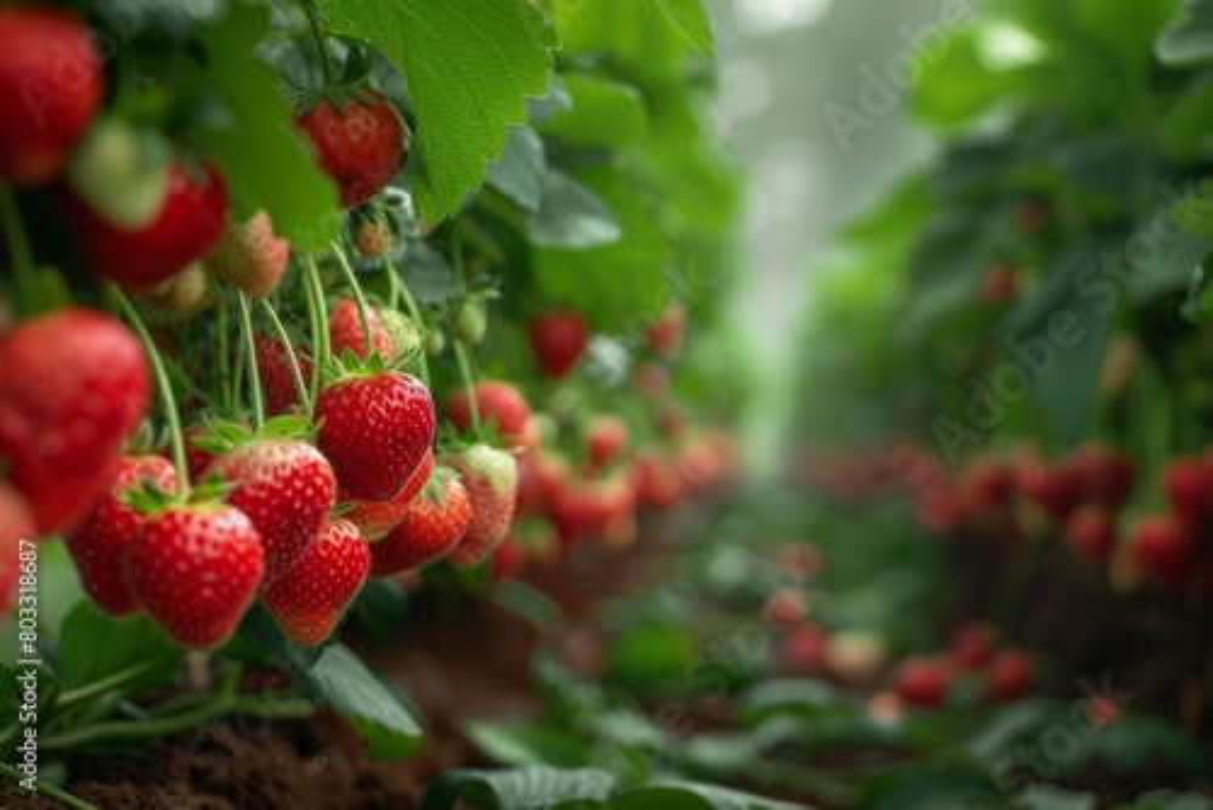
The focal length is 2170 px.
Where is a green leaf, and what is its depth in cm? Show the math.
Position in the image: (527, 743)
Edges: (464, 731), (588, 753)
Span in pixels = sqrt((588 - 464)**2 + (753 - 731)**2) = 126 px
Real span ~ 4.7 cm
Depth = focal length * real span / span in pixels = 2170 * 4.7 / 126 = 80.9 cm
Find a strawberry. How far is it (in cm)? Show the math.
Position in the image: (158, 236)
Edges: (86, 255), (226, 204)
Span in pixels = sqrt((226 - 86)**2 + (255 - 204)**2) = 149 px
Real span ~ 2.9 cm
Depth = focal length * real span / span in pixels = 2170 * 2.9 / 149 = 42.2 cm
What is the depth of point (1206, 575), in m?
0.94
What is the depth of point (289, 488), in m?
0.46
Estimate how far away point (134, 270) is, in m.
0.42
